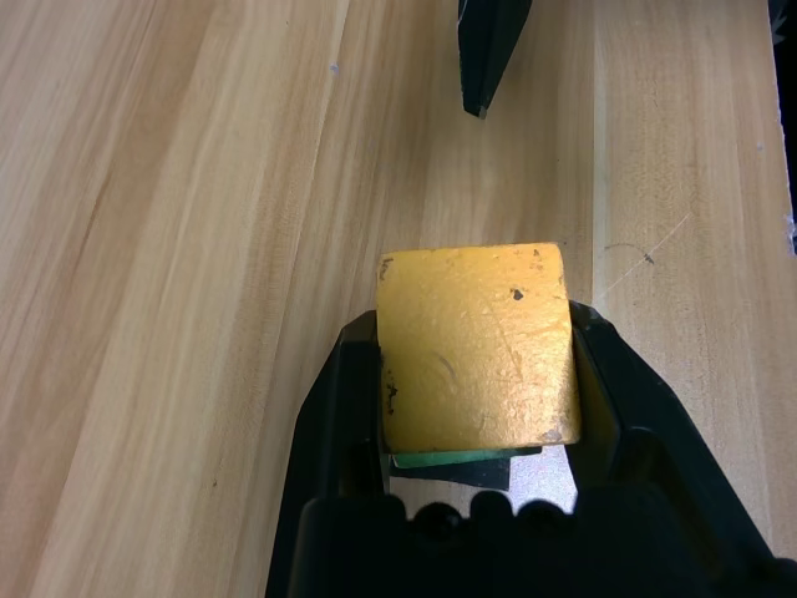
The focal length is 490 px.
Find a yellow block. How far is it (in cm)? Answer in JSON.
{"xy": [475, 318], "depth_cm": 10.3}
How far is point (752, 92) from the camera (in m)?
0.252
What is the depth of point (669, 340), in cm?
21.9
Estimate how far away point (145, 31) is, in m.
0.285
